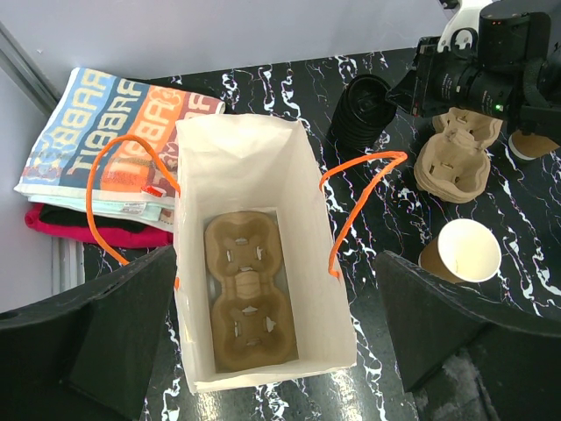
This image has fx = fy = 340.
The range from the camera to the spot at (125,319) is 101 millimeters.
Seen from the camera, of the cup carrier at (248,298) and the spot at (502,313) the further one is the cup carrier at (248,298).
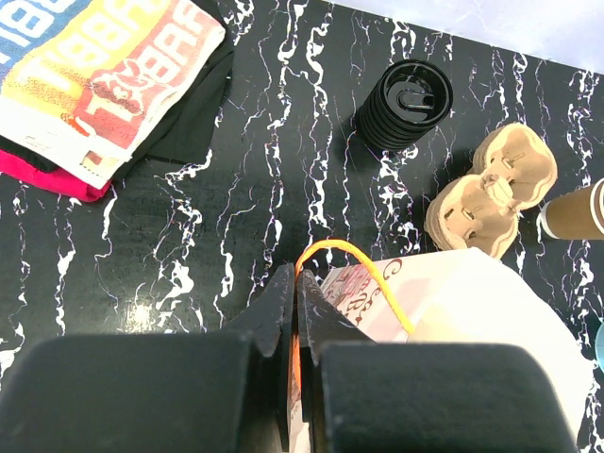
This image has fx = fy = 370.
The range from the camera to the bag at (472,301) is 213 millimeters.
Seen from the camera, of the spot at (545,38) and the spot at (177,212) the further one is the spot at (545,38).
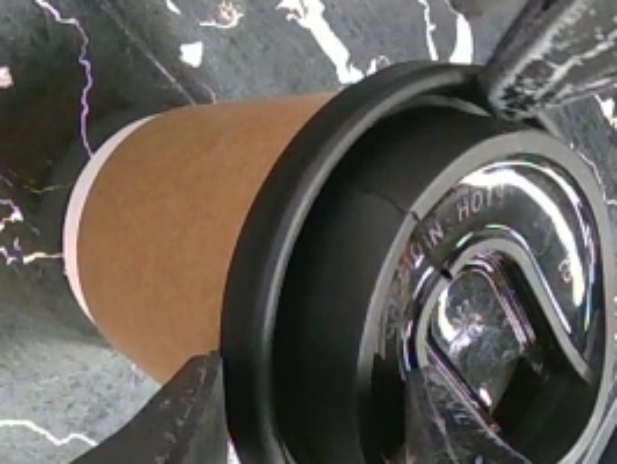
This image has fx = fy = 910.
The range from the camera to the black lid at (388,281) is 135 millimeters.
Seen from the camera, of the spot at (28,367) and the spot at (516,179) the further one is the spot at (28,367).
